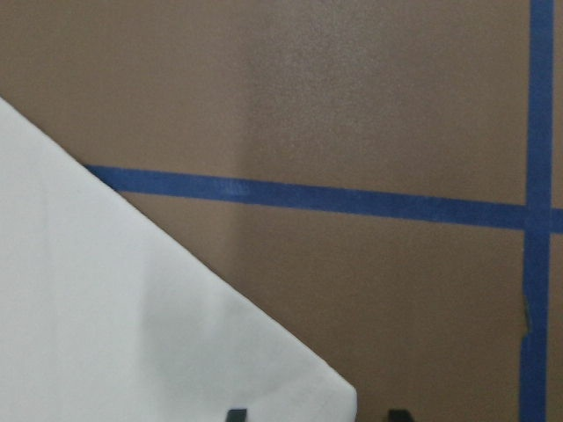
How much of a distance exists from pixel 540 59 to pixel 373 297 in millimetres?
122

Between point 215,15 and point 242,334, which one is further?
point 215,15

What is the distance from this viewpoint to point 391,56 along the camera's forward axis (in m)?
0.172

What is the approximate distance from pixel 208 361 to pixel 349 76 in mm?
129

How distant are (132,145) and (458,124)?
136 mm

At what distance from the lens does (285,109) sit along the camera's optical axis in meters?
0.171

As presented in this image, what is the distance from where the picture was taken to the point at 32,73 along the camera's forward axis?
178 millimetres

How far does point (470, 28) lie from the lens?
17.3cm

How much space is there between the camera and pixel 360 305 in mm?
158

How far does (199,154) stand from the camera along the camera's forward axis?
0.170m

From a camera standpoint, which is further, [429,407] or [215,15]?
[215,15]

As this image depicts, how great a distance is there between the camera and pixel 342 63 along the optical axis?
17.3 cm

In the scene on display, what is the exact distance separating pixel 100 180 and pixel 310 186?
88mm

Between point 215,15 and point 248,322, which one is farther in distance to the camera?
point 215,15

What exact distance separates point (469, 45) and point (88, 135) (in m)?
0.166

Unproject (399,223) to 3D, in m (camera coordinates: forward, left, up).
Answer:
(0.162, -0.047, -0.006)

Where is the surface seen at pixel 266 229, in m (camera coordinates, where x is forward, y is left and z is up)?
(0.164, 0.007, -0.008)

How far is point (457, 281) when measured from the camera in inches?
6.23

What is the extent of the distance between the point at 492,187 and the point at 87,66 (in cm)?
17.8

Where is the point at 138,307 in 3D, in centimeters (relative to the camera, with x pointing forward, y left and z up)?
(16.1, 5.7, -3.9)

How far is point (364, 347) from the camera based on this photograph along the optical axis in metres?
0.156
